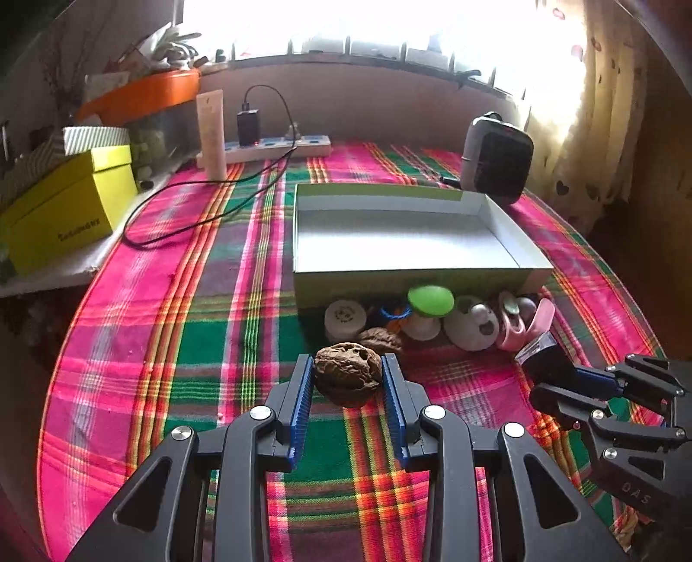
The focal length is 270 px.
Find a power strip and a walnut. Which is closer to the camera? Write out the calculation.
Power strip: pixel (311, 145), depth ≈ 42.3 cm
Walnut: pixel (349, 369), depth ≈ 10.5 cm
Compare the depths: 10.5 < 42.3
Closer to the camera: walnut
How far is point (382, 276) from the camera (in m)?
0.18
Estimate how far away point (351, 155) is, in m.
0.46
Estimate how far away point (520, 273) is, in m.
0.20
